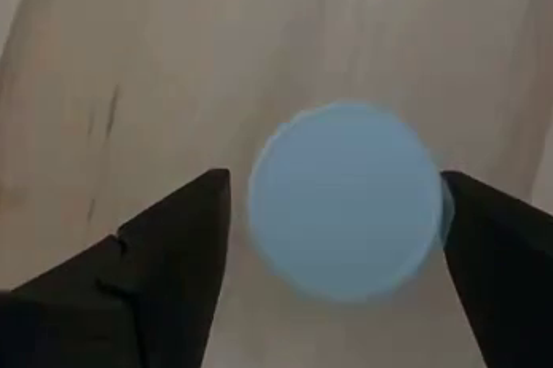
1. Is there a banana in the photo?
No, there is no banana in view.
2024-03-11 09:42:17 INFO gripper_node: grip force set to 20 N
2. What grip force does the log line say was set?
20 N
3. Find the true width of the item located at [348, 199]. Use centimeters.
about 2.9 cm
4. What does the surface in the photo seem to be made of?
It seems to be made of wood.
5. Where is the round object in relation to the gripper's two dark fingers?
Between the two fingers
